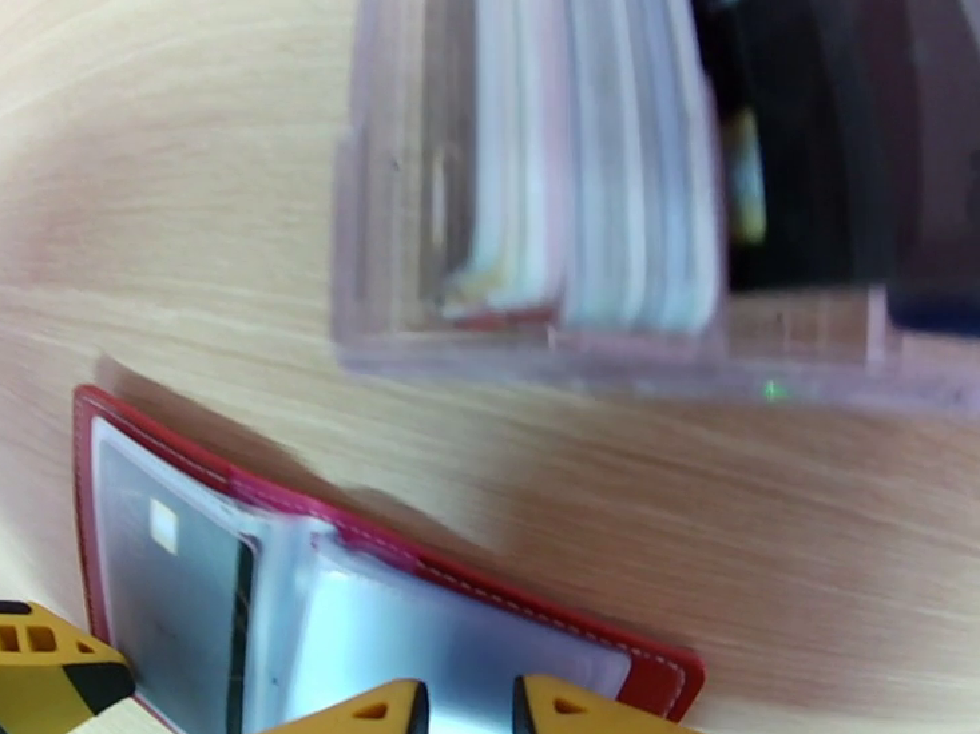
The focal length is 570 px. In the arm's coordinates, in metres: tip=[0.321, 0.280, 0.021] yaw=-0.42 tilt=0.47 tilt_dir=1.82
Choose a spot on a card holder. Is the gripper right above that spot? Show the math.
Card holder: at (257, 604)
Where the gripper would land: (489, 675)
Gap right in the picture ~ -0.049 m
Gap up in the picture ~ 0.008 m
Picture right, in the arm's axes = (cos(yaw), sin(yaw)) = (cos(-0.42), sin(-0.42)) = (0.913, -0.408)
Picture up, in the arm's axes = (-sin(yaw), cos(yaw)) = (0.408, 0.913)
Move = gap right * picture right + gap up * picture up = -0.049 * (0.913, -0.408) + 0.008 * (0.408, 0.913) = (-0.041, 0.027) m
Target = tip + move = (0.321, 0.280) + (-0.041, 0.027) = (0.280, 0.307) m
Length of the move = sqrt((-0.041)**2 + 0.027**2) = 0.049 m
Lined up (within 0.02 m)? 0.049 >= 0.02, so no
